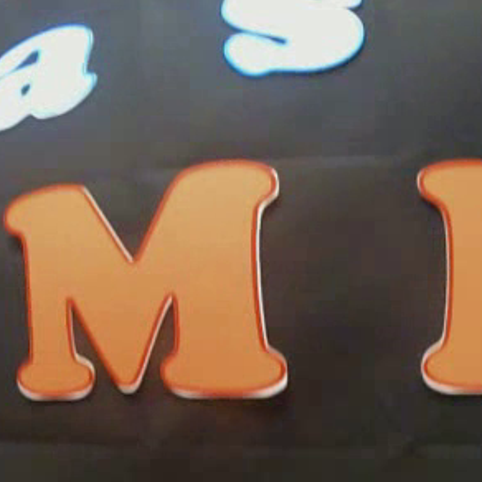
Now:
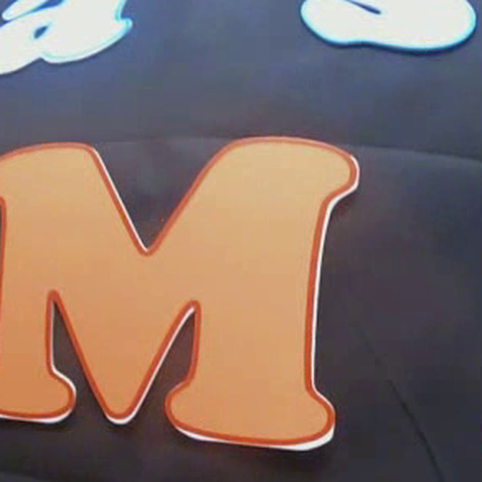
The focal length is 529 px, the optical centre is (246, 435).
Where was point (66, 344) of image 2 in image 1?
[83, 336]
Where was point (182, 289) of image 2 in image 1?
[161, 285]
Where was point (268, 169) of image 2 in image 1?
[212, 187]
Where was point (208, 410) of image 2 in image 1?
[191, 373]
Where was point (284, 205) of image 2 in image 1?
[227, 214]
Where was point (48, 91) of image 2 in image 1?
[41, 142]
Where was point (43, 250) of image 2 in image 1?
[58, 269]
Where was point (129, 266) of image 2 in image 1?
[122, 274]
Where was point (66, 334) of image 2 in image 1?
[83, 329]
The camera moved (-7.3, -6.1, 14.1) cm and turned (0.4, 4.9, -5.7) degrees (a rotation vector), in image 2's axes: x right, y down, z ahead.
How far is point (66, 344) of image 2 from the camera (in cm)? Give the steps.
Same point in image 1: (83, 336)
Lens distortion: too large to triangulate
Depth ~ 47.4 cm
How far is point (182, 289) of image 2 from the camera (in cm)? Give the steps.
Same point in image 1: (161, 285)
Lens distortion: too large to triangulate
Depth ~ 44.5 cm
